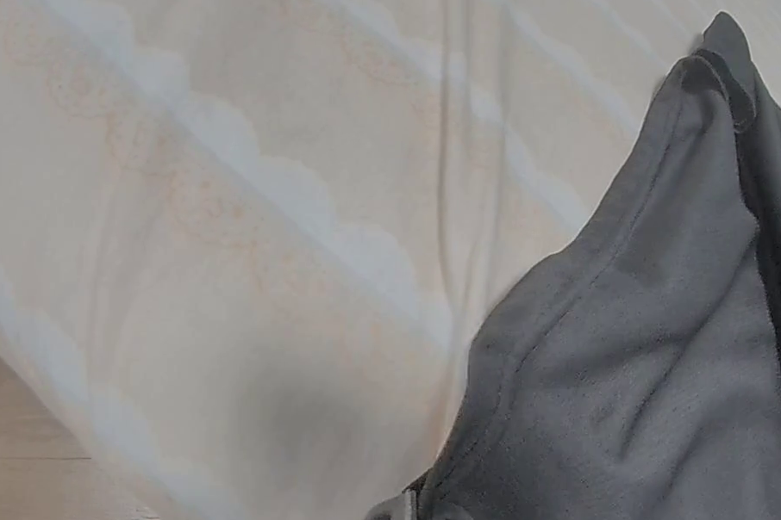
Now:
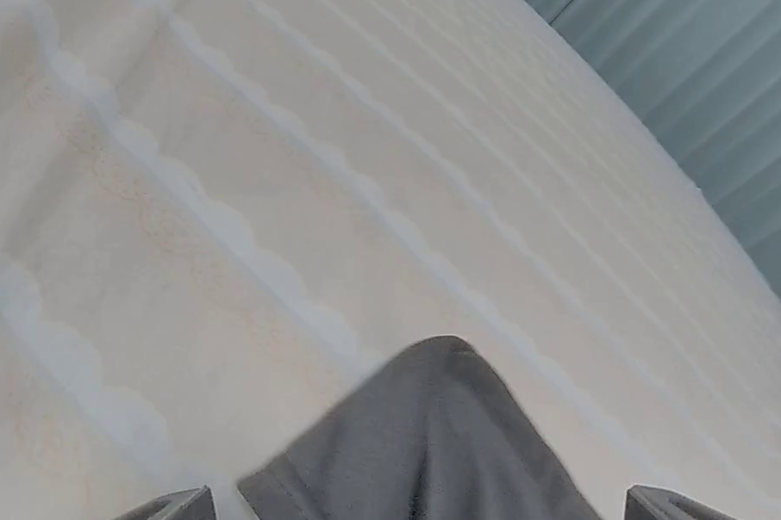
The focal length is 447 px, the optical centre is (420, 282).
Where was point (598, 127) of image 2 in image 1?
out of view
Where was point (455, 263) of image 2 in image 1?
[698, 2]
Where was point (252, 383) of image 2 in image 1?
[643, 11]
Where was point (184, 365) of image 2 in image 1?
out of view
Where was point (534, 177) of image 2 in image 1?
out of view
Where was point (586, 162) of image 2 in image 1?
out of view
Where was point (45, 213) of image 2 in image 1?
out of view
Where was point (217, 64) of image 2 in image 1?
out of view
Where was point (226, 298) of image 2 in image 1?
out of view
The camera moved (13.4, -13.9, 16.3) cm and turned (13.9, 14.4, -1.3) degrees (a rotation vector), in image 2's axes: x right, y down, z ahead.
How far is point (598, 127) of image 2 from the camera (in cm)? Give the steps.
In image 1: out of view, so can't triangulate
Depth ≈ 63.4 cm
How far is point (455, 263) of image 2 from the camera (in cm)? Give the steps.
In image 1: (698, 2)
Lens distortion: too large to triangulate
Depth ≈ 24.1 cm
